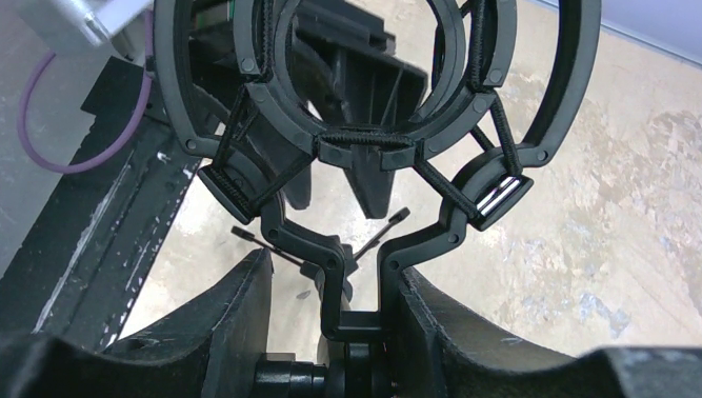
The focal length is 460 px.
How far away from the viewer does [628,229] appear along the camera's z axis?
1.680 ft

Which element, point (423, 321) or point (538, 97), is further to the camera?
point (538, 97)

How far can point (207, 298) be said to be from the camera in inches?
3.89

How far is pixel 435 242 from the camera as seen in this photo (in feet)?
0.392

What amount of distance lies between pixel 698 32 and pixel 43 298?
81.8cm

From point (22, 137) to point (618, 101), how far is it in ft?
2.142

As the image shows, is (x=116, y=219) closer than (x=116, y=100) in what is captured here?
Yes

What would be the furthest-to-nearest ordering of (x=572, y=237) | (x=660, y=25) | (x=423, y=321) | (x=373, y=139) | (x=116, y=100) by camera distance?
(x=660, y=25)
(x=572, y=237)
(x=116, y=100)
(x=373, y=139)
(x=423, y=321)

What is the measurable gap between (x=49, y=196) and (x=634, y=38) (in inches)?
28.23

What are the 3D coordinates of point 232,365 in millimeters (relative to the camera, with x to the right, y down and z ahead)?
(-22, 30, 81)

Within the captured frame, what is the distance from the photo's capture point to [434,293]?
105mm

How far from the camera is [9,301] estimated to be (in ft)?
1.235

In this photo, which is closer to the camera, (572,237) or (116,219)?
(116,219)

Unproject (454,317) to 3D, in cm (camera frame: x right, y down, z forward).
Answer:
(2.0, 2.3, 9.1)

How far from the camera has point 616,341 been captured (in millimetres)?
471

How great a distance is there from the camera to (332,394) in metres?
0.109

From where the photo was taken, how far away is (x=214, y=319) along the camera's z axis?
8.6cm

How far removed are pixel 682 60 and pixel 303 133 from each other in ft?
2.227

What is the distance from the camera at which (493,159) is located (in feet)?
0.372

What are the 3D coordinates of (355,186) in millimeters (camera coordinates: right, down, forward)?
(2, -6, 242)

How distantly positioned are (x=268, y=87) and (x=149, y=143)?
38.0cm

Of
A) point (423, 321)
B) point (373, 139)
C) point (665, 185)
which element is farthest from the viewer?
point (665, 185)

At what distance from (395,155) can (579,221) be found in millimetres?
458
